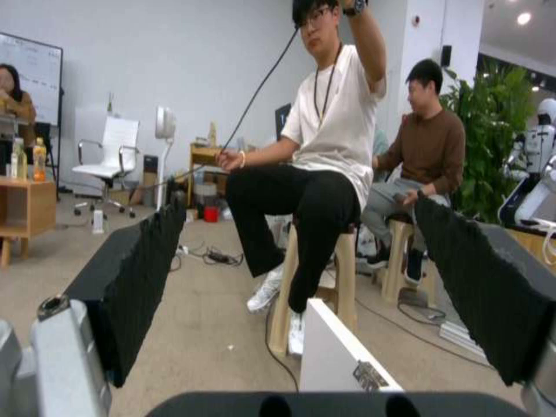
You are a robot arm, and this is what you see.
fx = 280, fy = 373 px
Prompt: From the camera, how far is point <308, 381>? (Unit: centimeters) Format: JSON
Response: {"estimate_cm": 49.9}

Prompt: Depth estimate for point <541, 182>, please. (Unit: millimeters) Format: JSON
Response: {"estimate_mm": 3035}

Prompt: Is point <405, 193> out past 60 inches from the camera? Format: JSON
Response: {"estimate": true}

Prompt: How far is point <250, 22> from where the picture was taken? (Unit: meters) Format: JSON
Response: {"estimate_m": 4.982}

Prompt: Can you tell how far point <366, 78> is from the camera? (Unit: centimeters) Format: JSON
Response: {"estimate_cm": 110.4}

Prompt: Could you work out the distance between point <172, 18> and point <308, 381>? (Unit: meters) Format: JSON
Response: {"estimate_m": 5.259}

